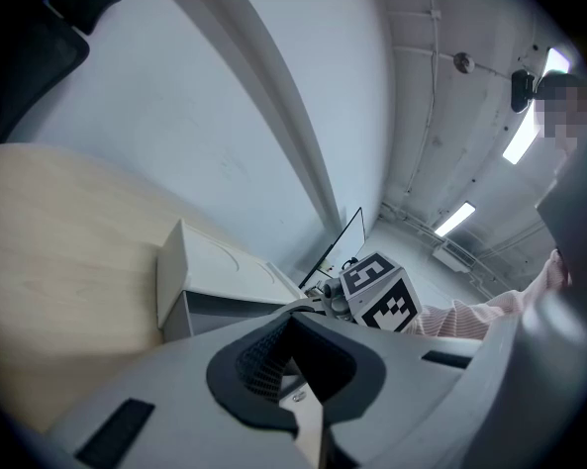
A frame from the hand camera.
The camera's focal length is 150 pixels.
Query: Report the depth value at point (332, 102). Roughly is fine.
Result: 28 inches
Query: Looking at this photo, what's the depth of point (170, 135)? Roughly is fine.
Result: 17 inches
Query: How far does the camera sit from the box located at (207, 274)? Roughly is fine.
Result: 7 inches
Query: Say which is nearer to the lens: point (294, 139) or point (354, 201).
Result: point (294, 139)
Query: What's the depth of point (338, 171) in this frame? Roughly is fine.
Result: 46 inches
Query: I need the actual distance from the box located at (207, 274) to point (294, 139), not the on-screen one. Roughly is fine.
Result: 39 inches
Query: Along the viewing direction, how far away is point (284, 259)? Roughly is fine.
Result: 64 inches
